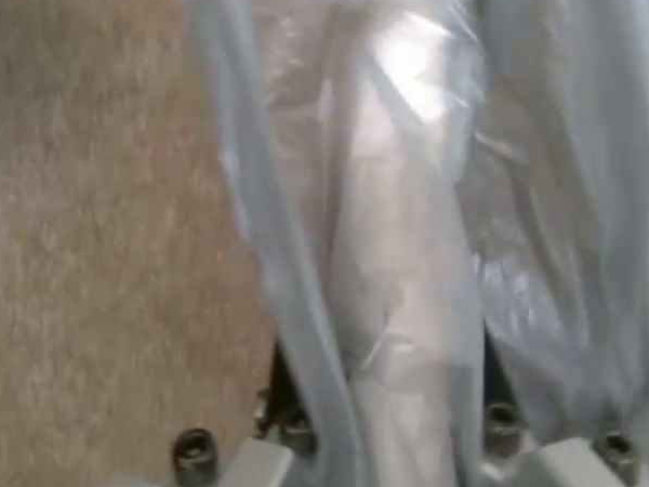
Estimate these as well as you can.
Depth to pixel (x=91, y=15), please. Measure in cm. 37.2 cm
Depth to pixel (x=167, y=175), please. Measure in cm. 35.5 cm
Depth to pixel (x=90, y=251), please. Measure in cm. 33.4 cm
